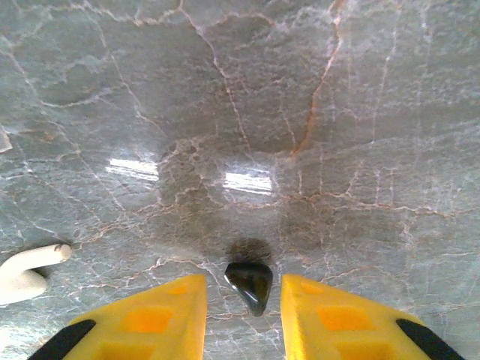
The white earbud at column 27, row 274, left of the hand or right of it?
Should be left.
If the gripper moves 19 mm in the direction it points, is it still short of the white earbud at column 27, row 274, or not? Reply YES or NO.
NO
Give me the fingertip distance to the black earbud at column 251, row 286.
I estimate 6 mm.
